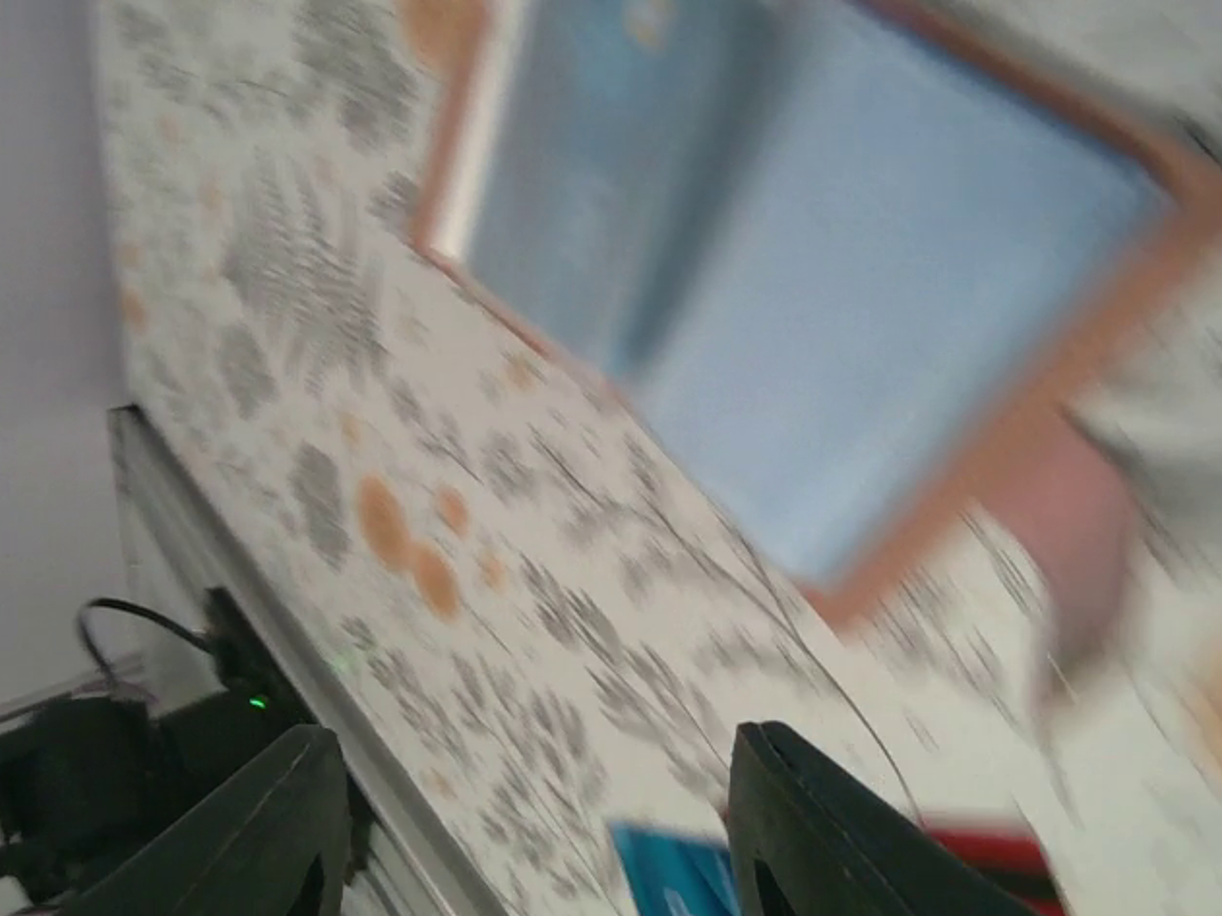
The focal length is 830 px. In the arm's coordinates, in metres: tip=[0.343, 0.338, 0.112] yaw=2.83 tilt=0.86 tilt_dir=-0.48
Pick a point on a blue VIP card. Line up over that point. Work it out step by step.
Blue VIP card: at (680, 866)
Spot straight below the gripper: (957, 539)
Offset right in the picture: about -0.066 m
Offset up in the picture: about -0.127 m
Picture right, in the arm's axes = (cos(yaw), sin(yaw)) = (cos(2.83), sin(2.83)) = (-0.952, 0.307)
Picture up, in the arm's axes = (-sin(yaw), cos(yaw)) = (-0.307, -0.952)
Move = offset right * picture right + offset up * picture up = -0.066 * (-0.952, 0.307) + (-0.127) * (-0.307, -0.952) = (0.102, 0.101) m
Target = tip + move = (0.343, 0.338) + (0.102, 0.101) = (0.445, 0.439) m
Distance to move = sqrt(0.102^2 + 0.101^2) = 0.144 m
Lined up already (within 0.02 m)? 0.144 >= 0.02, so no
